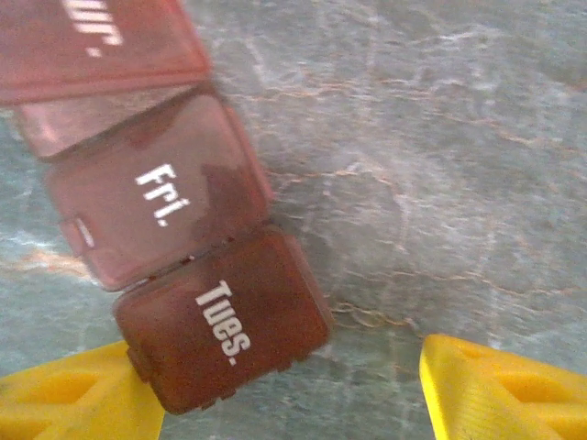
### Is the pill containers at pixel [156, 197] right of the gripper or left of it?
Left

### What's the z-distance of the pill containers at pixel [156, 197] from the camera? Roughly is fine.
3 inches

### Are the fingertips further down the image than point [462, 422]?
No

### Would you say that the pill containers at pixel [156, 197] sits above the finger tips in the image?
Yes

